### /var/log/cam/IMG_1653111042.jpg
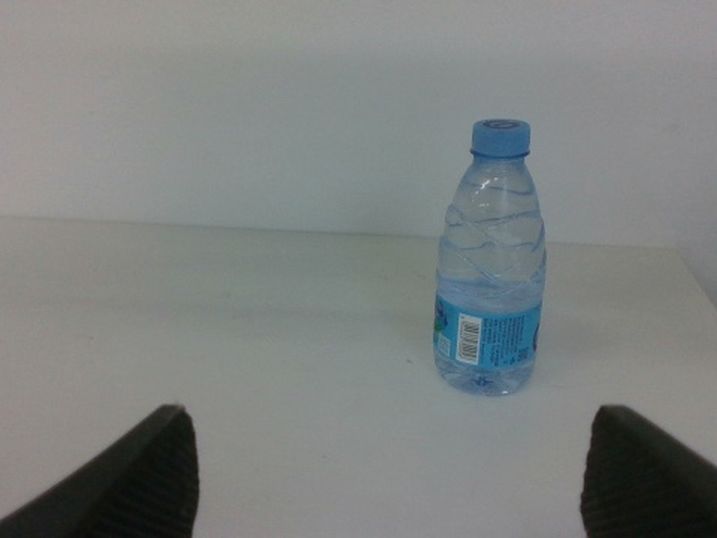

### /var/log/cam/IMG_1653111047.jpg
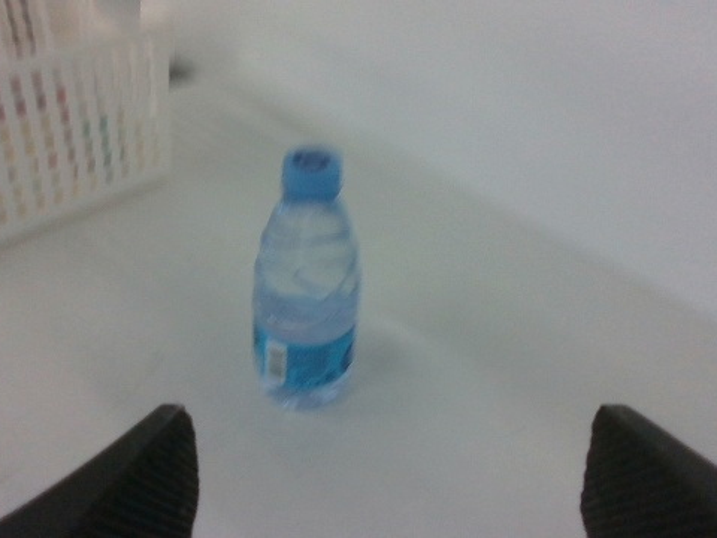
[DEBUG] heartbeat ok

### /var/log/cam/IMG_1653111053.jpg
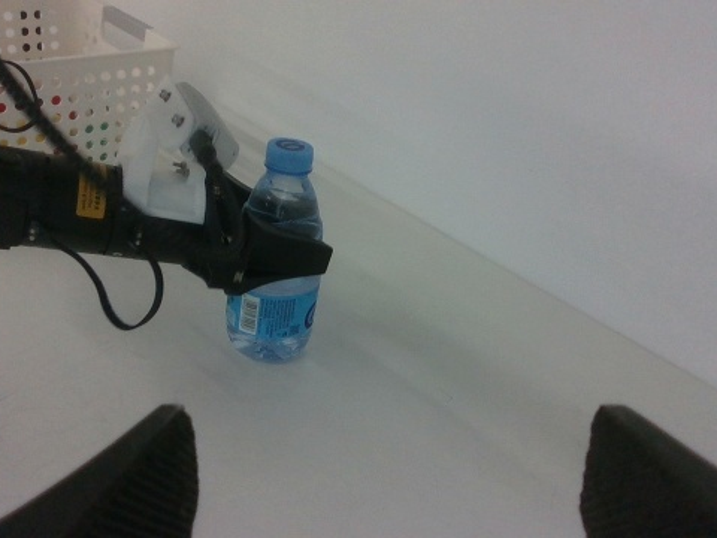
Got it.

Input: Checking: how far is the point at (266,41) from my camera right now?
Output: About 81.9 centimetres
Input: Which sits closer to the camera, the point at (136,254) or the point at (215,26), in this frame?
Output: The point at (136,254)
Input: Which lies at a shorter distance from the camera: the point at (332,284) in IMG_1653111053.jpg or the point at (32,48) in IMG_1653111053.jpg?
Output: The point at (332,284) in IMG_1653111053.jpg
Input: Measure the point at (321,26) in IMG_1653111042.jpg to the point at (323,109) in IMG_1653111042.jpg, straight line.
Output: About 7.1 centimetres
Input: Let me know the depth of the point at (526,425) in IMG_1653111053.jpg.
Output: About 50.7 centimetres
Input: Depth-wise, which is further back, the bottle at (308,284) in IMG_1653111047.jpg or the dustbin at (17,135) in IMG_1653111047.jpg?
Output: The dustbin
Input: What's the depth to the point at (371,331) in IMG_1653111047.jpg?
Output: About 50.8 centimetres
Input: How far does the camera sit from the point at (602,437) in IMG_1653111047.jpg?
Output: About 11.0 centimetres
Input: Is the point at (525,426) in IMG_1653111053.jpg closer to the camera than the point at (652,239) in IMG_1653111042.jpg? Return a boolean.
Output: True
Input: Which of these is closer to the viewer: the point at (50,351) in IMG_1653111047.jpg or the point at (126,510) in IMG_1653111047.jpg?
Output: The point at (126,510) in IMG_1653111047.jpg
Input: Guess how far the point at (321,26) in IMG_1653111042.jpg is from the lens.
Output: About 57.3 centimetres
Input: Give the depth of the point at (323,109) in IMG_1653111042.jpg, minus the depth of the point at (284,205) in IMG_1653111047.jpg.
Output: 24.6 centimetres
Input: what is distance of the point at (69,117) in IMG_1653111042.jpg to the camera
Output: About 63.1 centimetres
